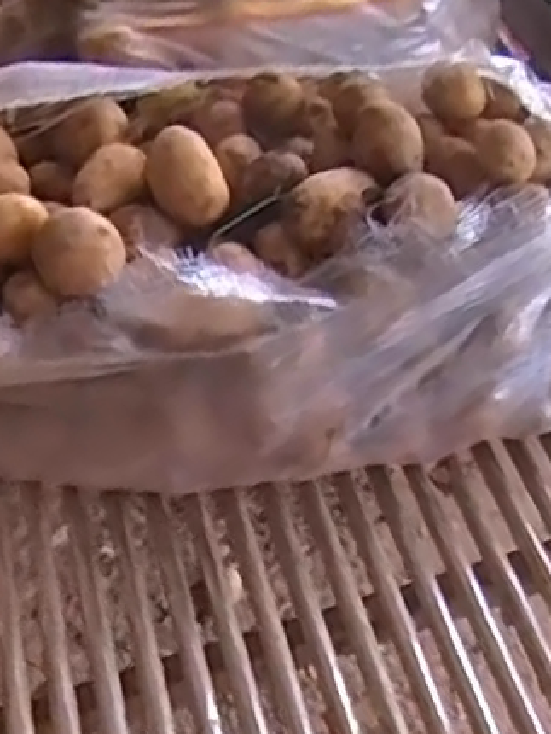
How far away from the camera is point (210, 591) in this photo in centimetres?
75.7

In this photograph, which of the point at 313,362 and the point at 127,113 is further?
the point at 127,113

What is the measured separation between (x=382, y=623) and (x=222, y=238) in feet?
1.126

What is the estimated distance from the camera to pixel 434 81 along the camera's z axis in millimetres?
864

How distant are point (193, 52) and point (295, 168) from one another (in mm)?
197

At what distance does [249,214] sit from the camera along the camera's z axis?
82.5cm

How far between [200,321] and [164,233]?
0.125m

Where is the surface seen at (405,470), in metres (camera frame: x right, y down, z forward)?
(0.109, 0.087, 0.813)

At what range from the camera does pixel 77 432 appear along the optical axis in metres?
0.759

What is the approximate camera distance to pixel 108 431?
2.458ft

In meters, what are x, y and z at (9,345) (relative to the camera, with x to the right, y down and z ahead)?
(-0.190, -0.012, 0.761)

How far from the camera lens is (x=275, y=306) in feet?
2.425

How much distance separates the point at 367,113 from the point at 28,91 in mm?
287

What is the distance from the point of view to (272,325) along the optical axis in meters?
0.740

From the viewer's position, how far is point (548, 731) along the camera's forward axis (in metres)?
0.649

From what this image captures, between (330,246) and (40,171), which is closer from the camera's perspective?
(330,246)

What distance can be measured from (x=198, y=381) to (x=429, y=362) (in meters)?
0.172

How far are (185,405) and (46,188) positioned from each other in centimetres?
26.5

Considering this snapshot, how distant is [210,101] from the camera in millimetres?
905

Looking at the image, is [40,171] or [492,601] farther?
[40,171]

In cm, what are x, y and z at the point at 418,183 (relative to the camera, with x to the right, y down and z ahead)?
(11.3, -14.2, 77.7)
